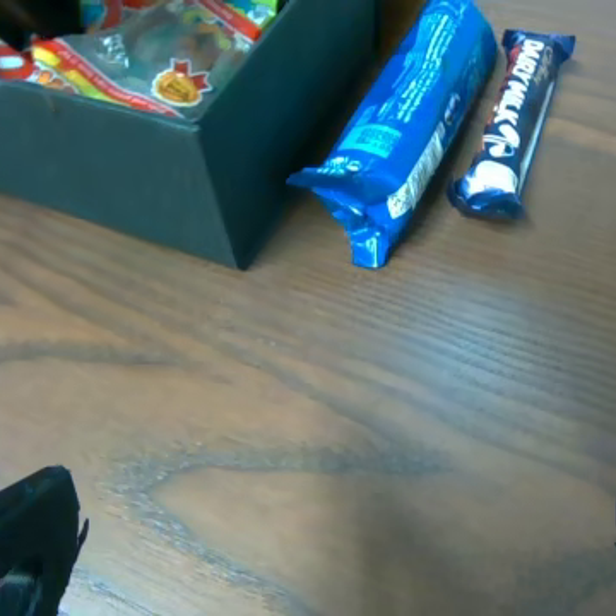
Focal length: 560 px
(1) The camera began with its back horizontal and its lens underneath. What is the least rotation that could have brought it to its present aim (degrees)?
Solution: roughly 33°
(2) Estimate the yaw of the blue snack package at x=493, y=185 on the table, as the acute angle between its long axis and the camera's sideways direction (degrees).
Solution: roughly 66°
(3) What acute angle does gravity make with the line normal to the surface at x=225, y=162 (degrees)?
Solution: roughly 89°
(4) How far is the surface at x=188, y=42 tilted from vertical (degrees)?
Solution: roughly 67°
